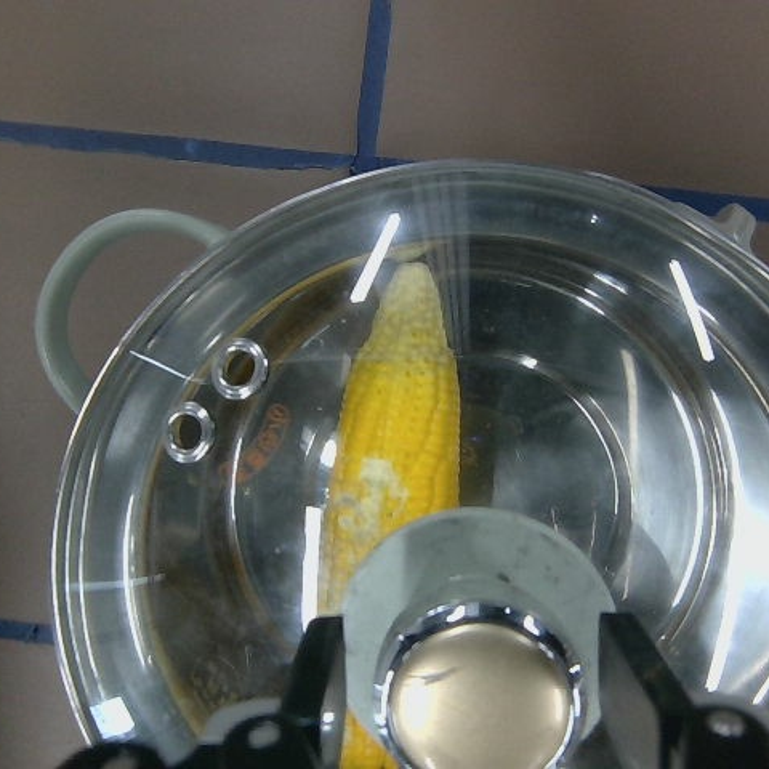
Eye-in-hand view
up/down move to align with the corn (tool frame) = up 0.02m
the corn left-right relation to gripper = left
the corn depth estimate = 0.25m
